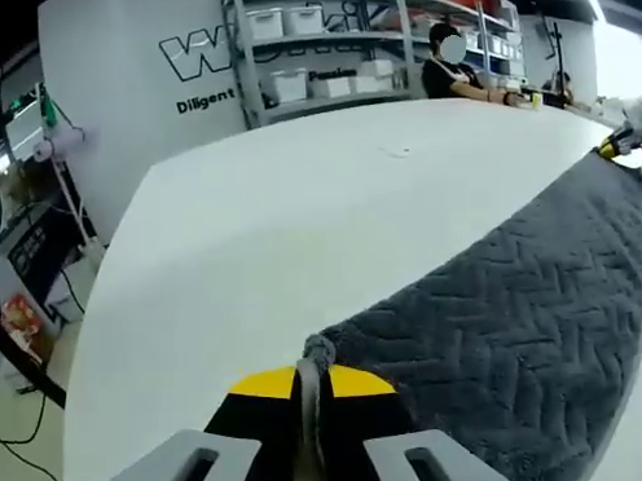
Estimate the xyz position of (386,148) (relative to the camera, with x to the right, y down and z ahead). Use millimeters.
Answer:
(114, -160, 448)

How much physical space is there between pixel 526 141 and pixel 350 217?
0.50 metres

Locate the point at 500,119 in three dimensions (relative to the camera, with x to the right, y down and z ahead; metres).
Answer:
(0.553, -0.372, 0.652)

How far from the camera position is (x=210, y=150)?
70.1cm

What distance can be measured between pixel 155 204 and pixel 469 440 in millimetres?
492

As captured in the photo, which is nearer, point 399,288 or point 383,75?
point 399,288

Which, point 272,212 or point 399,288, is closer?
point 399,288

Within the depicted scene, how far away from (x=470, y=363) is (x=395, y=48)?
11.289ft

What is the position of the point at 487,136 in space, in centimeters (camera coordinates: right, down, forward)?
(35.7, -22.3, 47.9)

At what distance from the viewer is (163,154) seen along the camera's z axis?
82.10 inches

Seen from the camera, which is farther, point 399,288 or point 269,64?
point 269,64

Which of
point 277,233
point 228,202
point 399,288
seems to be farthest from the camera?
point 228,202

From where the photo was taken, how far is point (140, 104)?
176.9 centimetres

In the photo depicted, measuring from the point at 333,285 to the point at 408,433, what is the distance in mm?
129

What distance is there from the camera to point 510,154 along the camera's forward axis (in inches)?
14.85

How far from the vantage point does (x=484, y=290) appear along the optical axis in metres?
0.15

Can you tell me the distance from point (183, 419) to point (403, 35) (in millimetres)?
2789

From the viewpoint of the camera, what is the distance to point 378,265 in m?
0.20

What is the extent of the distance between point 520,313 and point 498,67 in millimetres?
5378

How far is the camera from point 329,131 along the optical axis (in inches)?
24.79

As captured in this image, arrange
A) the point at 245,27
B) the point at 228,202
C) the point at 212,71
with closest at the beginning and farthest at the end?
the point at 228,202 → the point at 245,27 → the point at 212,71

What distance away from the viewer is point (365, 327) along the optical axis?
14.4 cm

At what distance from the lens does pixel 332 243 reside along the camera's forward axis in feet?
0.76
